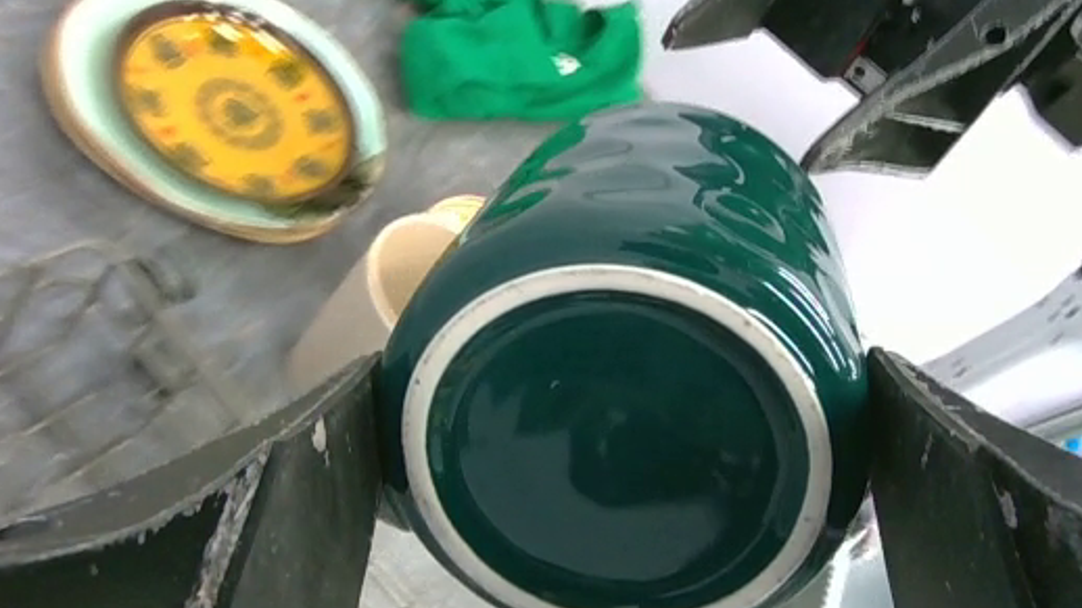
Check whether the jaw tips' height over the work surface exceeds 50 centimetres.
No
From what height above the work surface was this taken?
45.2 centimetres
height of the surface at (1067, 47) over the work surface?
42.1 centimetres
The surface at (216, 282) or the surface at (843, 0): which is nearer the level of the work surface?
The surface at (216, 282)
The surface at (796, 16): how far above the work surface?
34.8 centimetres
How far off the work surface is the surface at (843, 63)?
35.4 centimetres
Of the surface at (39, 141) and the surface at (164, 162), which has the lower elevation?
The surface at (39, 141)
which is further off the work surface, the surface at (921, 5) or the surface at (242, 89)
The surface at (921, 5)
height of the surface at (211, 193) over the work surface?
3.4 centimetres
